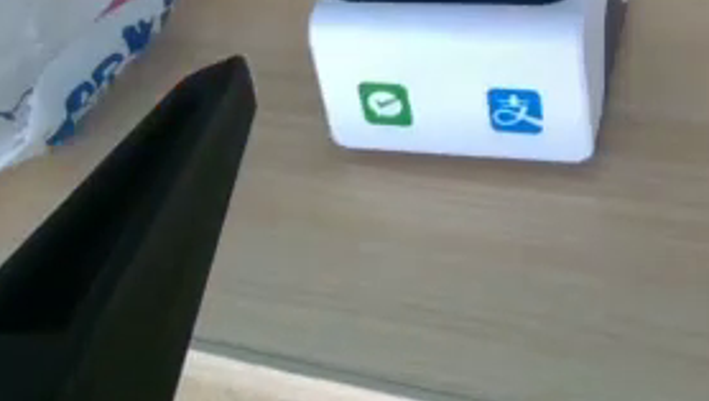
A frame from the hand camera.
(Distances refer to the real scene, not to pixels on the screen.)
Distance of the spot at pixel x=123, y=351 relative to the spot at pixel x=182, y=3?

About 311 millimeters.

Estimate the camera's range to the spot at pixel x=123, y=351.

About 89 millimeters.

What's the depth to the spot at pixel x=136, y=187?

About 102 millimeters.

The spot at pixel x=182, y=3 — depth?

About 379 millimeters.

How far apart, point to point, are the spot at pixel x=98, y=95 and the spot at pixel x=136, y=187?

About 255 millimeters.

